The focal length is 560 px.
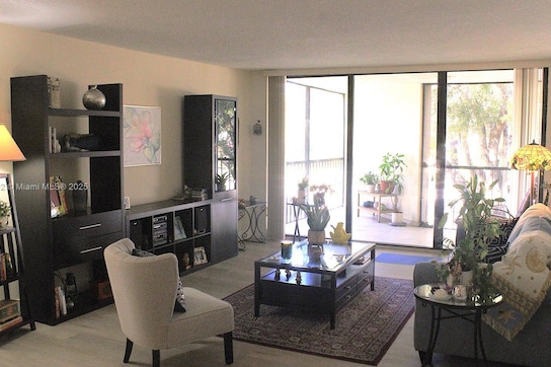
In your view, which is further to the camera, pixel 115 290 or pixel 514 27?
pixel 514 27

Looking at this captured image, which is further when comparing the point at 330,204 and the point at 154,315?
the point at 330,204

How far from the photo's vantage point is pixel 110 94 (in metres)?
5.21

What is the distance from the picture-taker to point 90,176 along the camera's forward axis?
17.7 ft

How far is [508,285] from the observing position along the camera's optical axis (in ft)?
11.2

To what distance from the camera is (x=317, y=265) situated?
468cm

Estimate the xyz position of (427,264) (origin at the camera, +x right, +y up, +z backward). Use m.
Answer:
(1.03, -0.55, -3.78)

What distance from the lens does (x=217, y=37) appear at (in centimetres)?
513

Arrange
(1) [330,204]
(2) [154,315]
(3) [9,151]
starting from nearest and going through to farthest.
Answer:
(2) [154,315], (3) [9,151], (1) [330,204]

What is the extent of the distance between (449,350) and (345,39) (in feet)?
9.59

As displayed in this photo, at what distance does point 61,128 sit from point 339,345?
3.09 meters

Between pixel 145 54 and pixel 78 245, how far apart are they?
2.38 m

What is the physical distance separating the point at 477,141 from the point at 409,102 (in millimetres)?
1351

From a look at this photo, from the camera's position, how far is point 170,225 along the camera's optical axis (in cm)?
601

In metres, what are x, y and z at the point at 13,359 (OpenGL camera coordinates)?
(-1.83, -1.23, -3.92)

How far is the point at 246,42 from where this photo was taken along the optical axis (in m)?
5.42

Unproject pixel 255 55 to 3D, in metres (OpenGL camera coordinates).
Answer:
(-0.22, 1.45, -6.35)

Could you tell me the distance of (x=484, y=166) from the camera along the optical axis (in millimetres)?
7140

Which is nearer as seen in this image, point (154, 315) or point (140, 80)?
point (154, 315)

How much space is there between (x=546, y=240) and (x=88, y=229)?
359cm

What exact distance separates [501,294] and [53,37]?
13.8ft

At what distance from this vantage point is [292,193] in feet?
27.6

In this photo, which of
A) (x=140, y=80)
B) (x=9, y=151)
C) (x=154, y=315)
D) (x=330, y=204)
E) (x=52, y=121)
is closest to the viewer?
(x=154, y=315)
